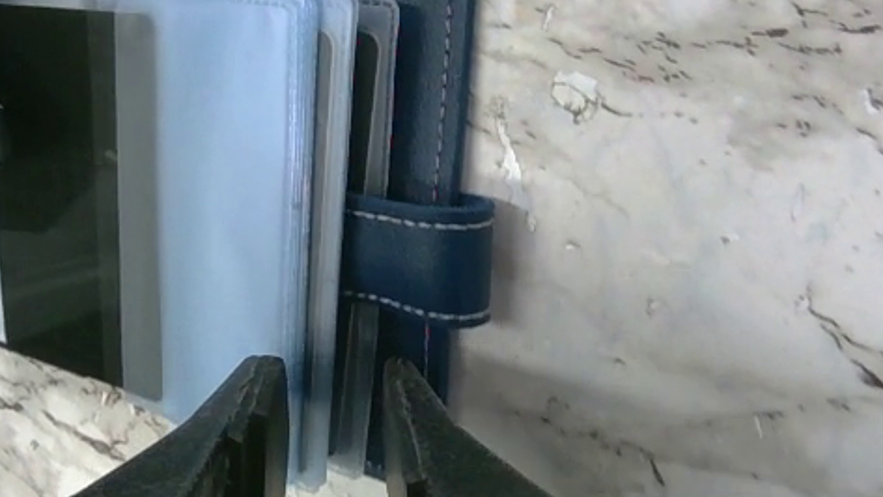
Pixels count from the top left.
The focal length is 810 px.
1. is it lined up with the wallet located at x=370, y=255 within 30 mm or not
Yes.
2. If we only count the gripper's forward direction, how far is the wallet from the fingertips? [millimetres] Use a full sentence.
The fingertips would draw even with the wallet after a forward move of 15 mm.
